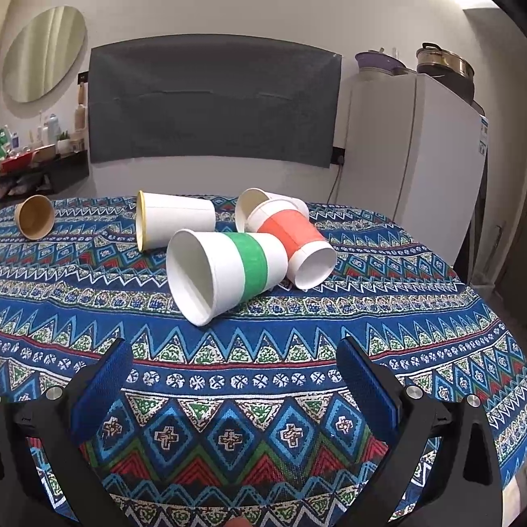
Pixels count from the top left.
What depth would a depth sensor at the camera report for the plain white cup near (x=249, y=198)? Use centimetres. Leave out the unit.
31.7

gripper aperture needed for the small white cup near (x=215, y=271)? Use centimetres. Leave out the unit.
6.0

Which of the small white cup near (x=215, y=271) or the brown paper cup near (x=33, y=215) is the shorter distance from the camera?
small white cup

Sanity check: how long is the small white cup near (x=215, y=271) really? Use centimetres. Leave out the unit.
10.4

